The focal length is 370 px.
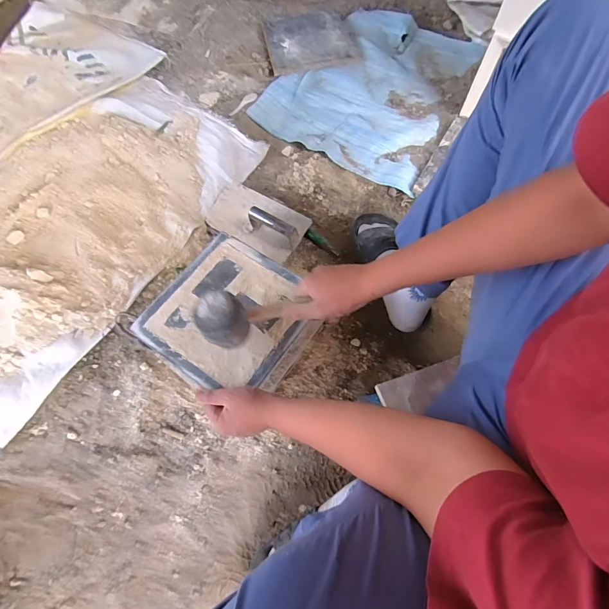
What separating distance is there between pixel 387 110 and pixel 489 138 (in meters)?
0.547

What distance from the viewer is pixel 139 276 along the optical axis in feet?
2.575

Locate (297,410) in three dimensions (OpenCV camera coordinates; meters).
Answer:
(-0.009, 0.137, 0.480)

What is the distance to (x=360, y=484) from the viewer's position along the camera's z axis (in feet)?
1.210

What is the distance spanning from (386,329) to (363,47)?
33.68 inches

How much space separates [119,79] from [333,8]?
691mm

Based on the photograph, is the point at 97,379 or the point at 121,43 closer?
the point at 97,379

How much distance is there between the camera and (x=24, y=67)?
40.08 inches

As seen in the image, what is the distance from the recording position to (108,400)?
0.692 metres

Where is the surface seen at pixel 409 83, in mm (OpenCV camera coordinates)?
(291, -612, 1027)

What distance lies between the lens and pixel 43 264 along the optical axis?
2.582ft

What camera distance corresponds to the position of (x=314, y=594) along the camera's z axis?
0.759 feet

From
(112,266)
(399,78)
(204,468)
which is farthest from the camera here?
(399,78)

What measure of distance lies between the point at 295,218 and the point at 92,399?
1.796 feet

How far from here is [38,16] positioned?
1.104 metres

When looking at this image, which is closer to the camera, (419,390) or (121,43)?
(419,390)

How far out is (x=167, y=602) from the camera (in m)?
0.578

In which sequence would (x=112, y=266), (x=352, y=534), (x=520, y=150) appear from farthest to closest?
(x=112, y=266) → (x=520, y=150) → (x=352, y=534)

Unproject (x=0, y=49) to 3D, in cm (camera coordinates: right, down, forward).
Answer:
(-84.4, -71.0, 103.3)

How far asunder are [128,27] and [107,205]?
26.20 inches

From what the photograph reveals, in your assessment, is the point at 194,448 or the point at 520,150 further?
the point at 194,448

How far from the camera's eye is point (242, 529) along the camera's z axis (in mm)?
625

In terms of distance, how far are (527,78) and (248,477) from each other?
0.710 metres
